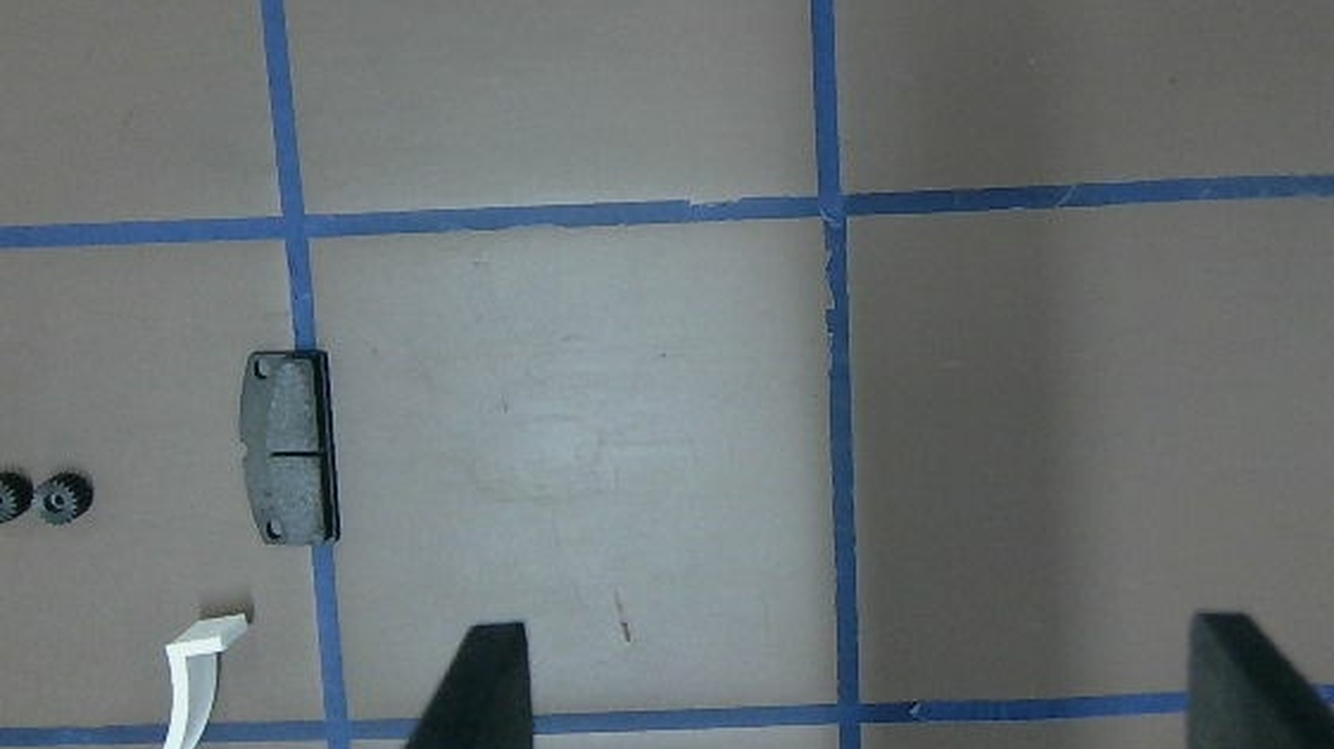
What's the biggest dimension of the block, in cm?
9.2cm.

I'm curious how wide the block is. Answer in cm.
4.3cm.

The block at [293, 443] is how far from the gears at [43, 495], in cm?
11.9cm.

